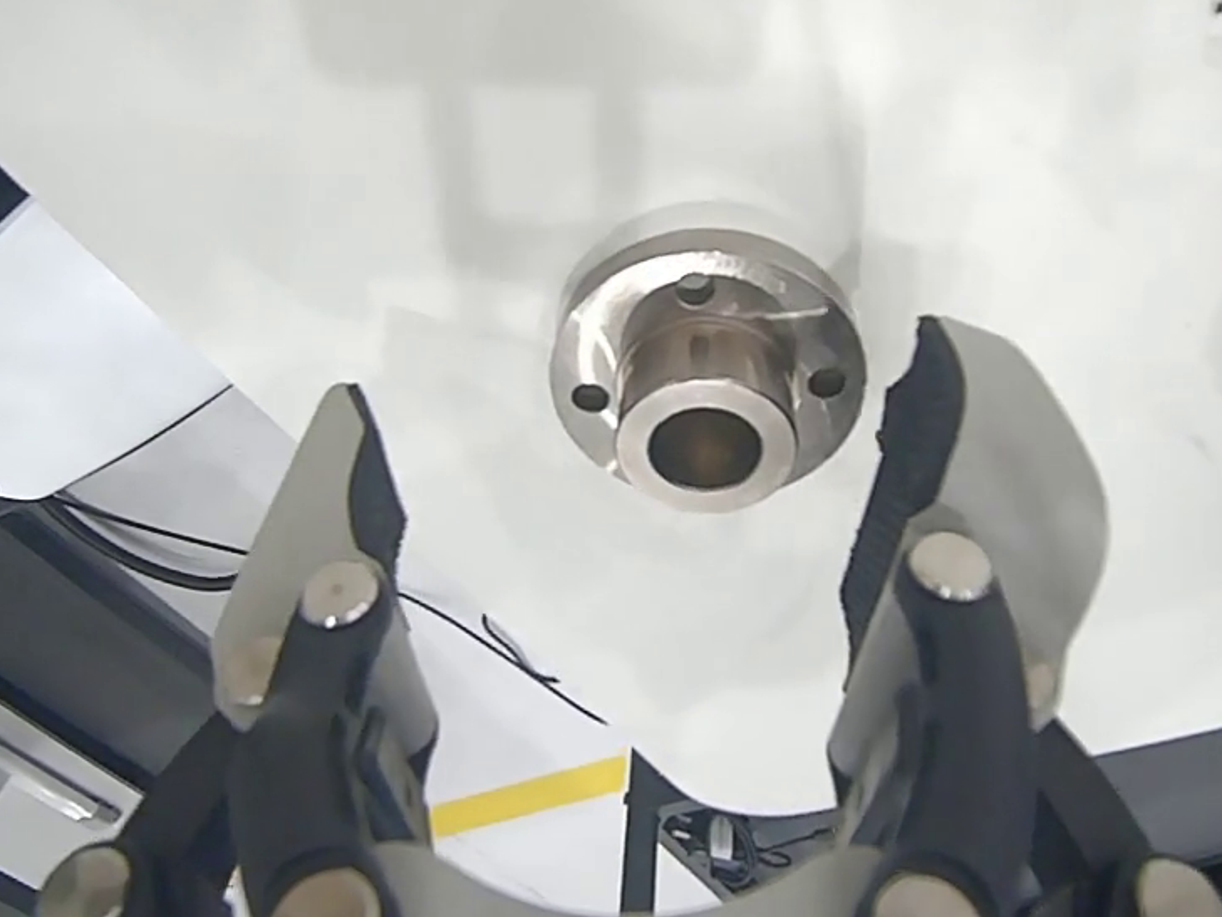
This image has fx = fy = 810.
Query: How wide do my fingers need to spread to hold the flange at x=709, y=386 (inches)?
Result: 2.1 inches
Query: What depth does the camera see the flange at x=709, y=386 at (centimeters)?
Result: 12.4 centimeters
